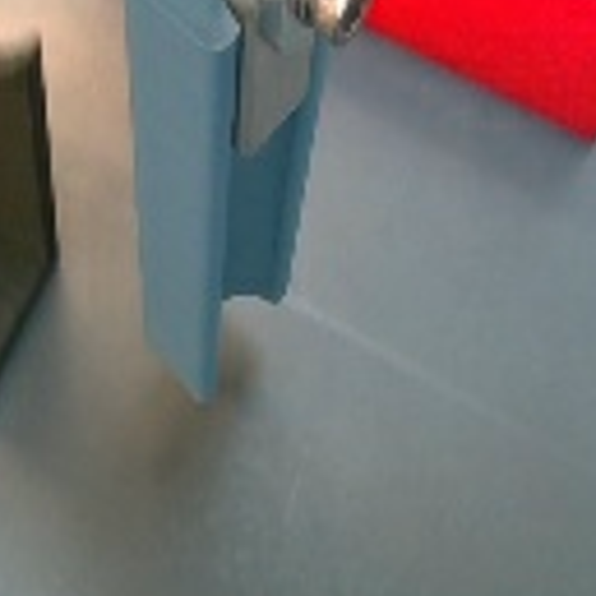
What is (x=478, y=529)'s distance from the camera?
227mm

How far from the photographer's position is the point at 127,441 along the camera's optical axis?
213mm

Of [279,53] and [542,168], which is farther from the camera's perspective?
[542,168]

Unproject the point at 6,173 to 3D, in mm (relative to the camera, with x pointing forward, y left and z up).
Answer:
(199, 85, 27)

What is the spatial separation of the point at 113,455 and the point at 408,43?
174mm

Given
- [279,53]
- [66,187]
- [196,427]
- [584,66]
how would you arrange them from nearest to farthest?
1. [279,53]
2. [196,427]
3. [66,187]
4. [584,66]

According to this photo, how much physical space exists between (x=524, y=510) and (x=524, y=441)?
0.017m

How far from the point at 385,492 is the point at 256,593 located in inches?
1.80

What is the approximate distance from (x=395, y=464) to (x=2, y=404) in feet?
0.390

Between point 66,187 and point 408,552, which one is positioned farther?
point 66,187

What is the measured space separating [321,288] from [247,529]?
0.220ft

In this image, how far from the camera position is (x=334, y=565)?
213 mm

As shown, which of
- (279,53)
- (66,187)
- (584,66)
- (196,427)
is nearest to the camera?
(279,53)

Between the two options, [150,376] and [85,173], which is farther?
[85,173]

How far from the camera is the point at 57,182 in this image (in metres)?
0.241

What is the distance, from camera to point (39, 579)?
0.193 metres

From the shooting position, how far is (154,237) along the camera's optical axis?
169 mm

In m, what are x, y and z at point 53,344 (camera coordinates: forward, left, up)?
(0.219, 0.076, -0.011)

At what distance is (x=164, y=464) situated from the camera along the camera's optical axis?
213mm

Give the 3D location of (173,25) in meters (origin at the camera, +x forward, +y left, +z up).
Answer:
(0.125, 0.022, 0.037)

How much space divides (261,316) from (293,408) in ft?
0.084

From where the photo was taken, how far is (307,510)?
0.217 m

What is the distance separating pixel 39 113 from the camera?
180mm
